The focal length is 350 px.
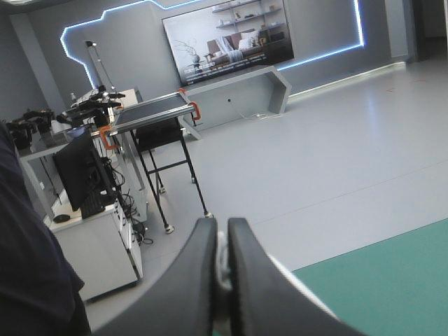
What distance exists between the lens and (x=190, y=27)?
157.73 inches

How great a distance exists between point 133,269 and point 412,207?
1804 mm

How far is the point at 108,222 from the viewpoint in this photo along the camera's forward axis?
2.14 metres

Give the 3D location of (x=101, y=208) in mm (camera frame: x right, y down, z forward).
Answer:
(-750, 364, 2175)

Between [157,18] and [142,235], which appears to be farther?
[157,18]

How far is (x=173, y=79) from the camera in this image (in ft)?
13.90

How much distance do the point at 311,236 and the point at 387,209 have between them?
507 millimetres

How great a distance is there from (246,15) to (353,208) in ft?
8.82

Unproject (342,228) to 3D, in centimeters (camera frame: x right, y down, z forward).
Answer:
(73.4, 47.4, 211.8)

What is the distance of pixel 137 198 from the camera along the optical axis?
2817 millimetres

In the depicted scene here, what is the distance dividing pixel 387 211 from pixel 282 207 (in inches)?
26.77

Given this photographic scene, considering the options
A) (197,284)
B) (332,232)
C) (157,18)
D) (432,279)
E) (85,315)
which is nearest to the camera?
(197,284)

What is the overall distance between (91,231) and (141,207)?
0.71 meters

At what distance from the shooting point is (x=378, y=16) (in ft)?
14.61

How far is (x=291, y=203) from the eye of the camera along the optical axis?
2526mm

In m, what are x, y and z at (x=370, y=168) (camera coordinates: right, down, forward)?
(1.144, 0.141, 2.680)

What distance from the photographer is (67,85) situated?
13.811 feet

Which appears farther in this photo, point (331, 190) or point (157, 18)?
point (157, 18)

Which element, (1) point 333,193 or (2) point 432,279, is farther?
(1) point 333,193

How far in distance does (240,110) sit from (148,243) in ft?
7.80

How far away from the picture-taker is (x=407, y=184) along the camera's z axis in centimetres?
235.5

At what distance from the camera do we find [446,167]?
2421mm

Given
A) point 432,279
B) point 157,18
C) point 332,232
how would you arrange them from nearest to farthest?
point 432,279 < point 332,232 < point 157,18
